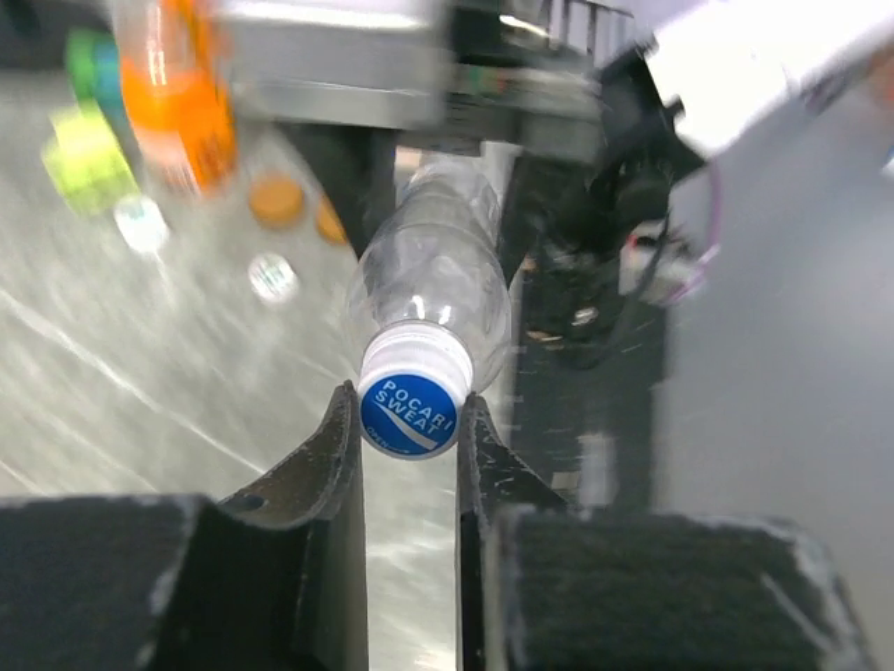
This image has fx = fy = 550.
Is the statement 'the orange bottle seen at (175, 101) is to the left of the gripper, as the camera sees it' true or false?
true
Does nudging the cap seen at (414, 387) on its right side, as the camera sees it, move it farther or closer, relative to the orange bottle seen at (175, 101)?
closer
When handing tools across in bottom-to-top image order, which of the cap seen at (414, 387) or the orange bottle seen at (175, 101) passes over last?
the orange bottle
